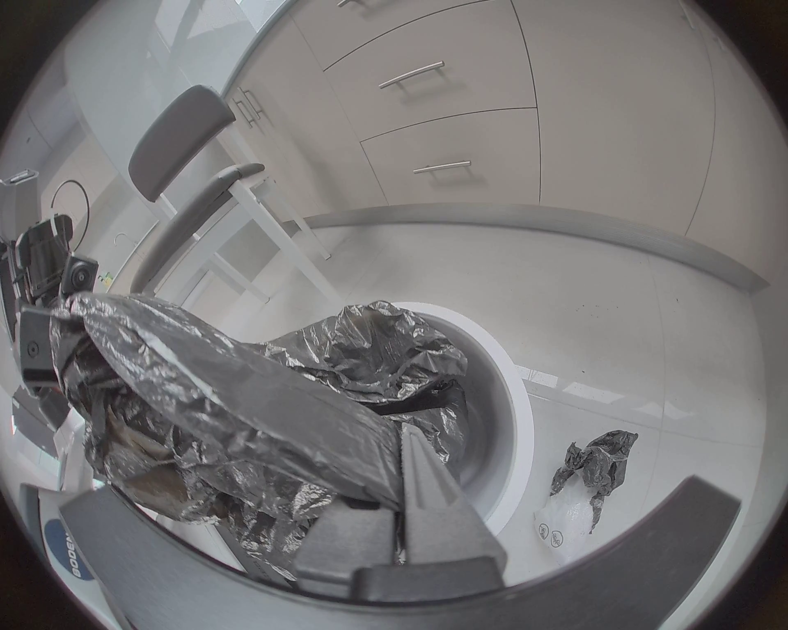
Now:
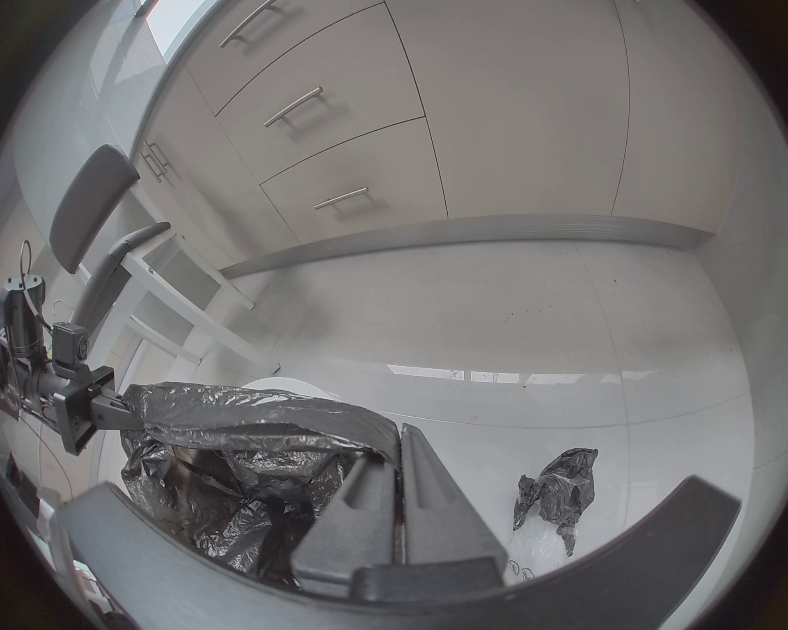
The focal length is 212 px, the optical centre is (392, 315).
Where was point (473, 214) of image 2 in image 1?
[563, 206]
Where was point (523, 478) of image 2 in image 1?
[573, 445]
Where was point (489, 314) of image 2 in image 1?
[562, 301]
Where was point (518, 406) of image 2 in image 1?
[575, 387]
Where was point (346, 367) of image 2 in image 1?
hidden
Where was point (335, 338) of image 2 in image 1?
[414, 295]
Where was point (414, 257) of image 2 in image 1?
[497, 235]
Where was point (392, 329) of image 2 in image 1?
[470, 296]
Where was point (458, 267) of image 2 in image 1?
[539, 253]
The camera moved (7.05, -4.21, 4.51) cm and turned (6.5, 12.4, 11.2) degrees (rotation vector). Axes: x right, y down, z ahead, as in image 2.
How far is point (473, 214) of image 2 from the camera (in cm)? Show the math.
Match in image 1: (563, 206)
Lens distortion: too large to triangulate
Estimated depth: about 42.5 cm
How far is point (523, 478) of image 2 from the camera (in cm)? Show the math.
Match in image 1: (573, 445)
Lens distortion: too large to triangulate
Estimated depth: about 19.1 cm
